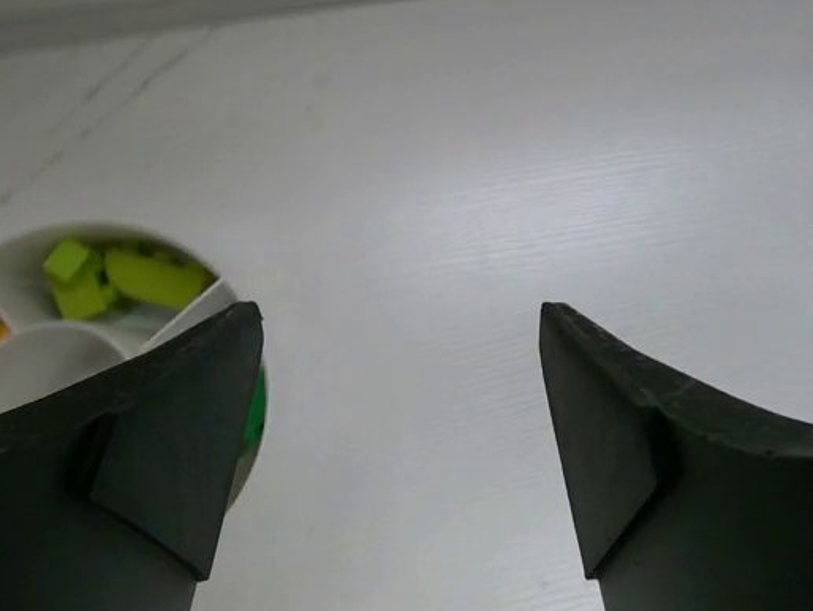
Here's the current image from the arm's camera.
1. Which side would I find the small green lego at pixel column 165, row 279 on relative to my fingers, left or right?
Left.
2. 5 cm forward along the gripper axis — would that still leave it short of the small green lego at pixel column 165, row 279? Write 1 for yes and 0 for no.
1
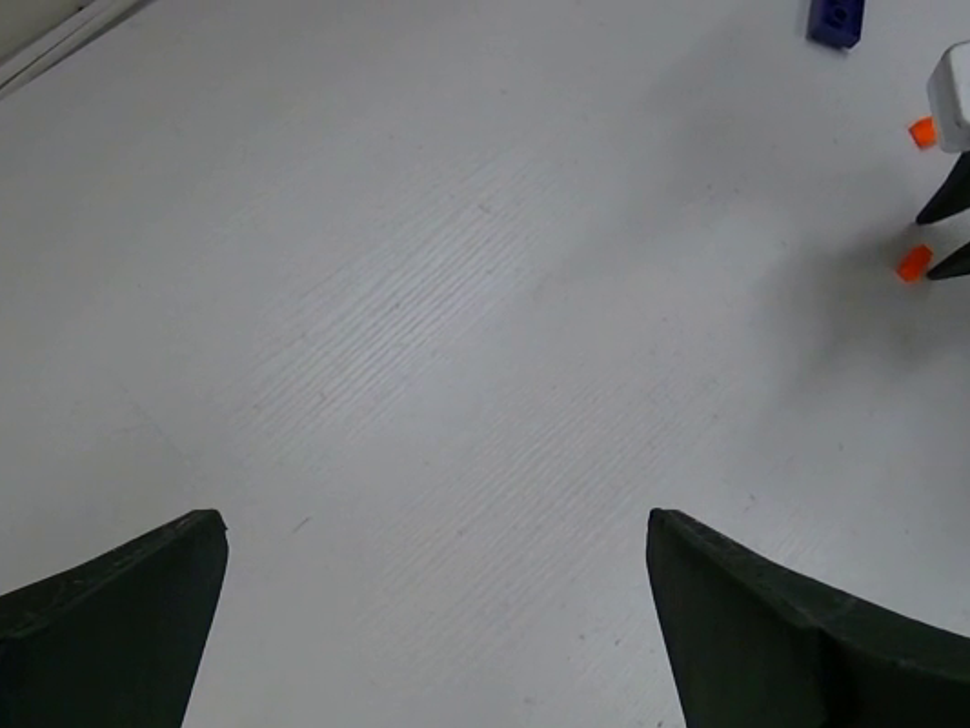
3. Which side would I find the small orange lego at pixel column 912, row 268 on relative to my fingers, left or right?
Right.
4. 49 cm forward along the gripper axis — would that still leave it short of the small orange lego at pixel column 912, row 268? Write 1 for yes and 0 for no.
0
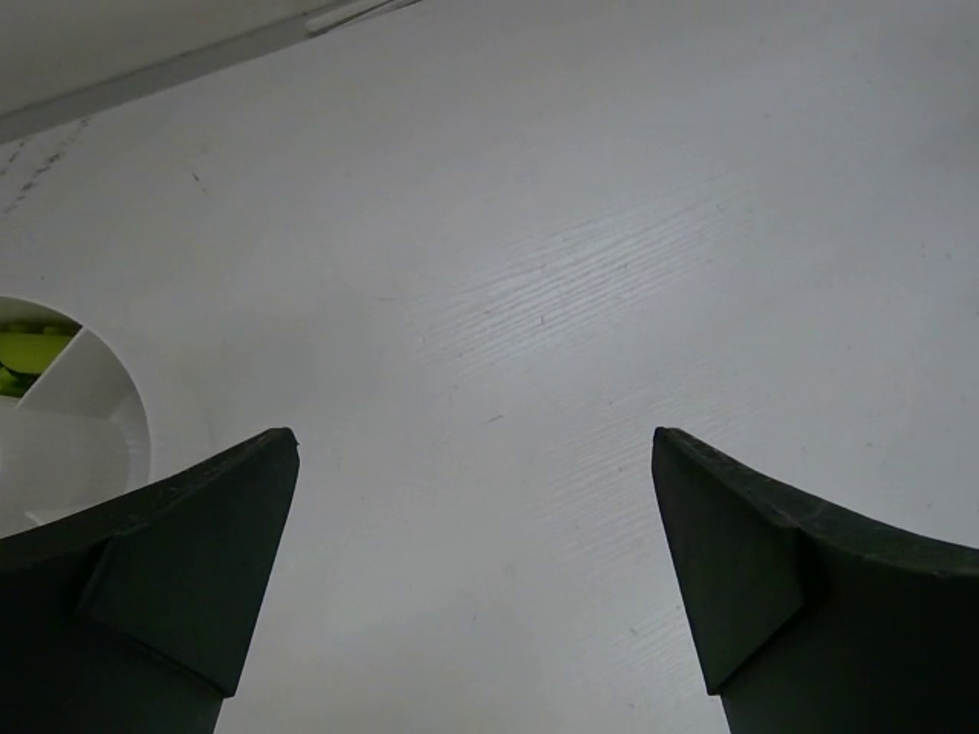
5. Which side would I find the small lime-green lego at pixel column 28, row 344 on relative to my fingers, left or right?
Left.
6. 15 cm forward along the gripper axis — would that still leave it short of the small lime-green lego at pixel column 28, row 344? Write 1 for yes and 0 for no.
0
